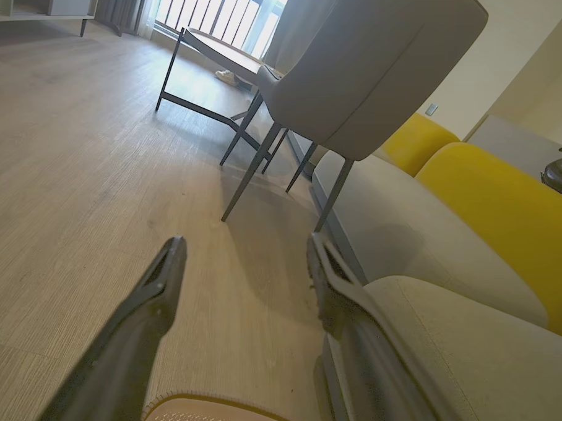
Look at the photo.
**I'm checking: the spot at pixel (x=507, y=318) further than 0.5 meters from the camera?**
Yep.

